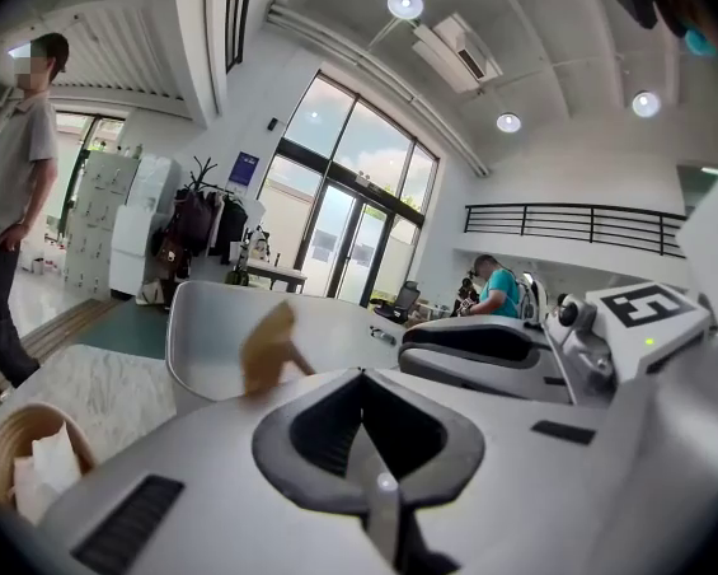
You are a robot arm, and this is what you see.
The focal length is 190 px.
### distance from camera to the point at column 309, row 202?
10.1 feet

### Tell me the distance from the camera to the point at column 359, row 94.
9.4 feet

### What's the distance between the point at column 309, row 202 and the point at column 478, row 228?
14.1 feet

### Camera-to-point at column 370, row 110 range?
10.3 feet

